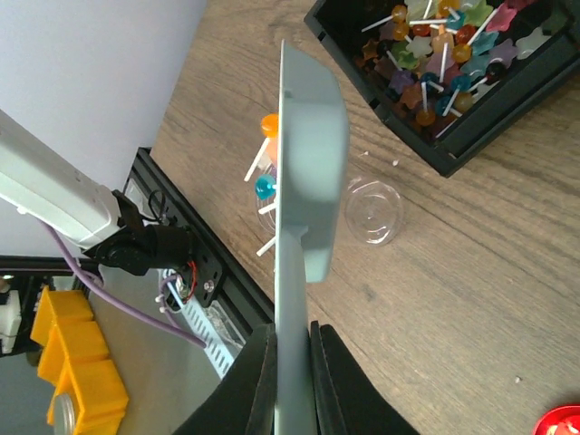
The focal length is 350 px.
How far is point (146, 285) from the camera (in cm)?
62.7
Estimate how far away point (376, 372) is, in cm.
30.9
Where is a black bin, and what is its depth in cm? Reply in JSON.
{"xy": [337, 22], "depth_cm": 31.9}
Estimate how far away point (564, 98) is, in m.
0.239
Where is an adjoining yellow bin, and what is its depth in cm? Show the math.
Position in the image: (73, 342)
Edge pixels: (39, 361), (99, 329)
Size in the image = sqrt((99 - 39)**2 + (361 - 329)**2) = 68 px
Actual size ~ 13.7 cm
Distance from the camera = focal length * actual size / size in the image = 350 * 13.7 / 68 = 70.5 cm
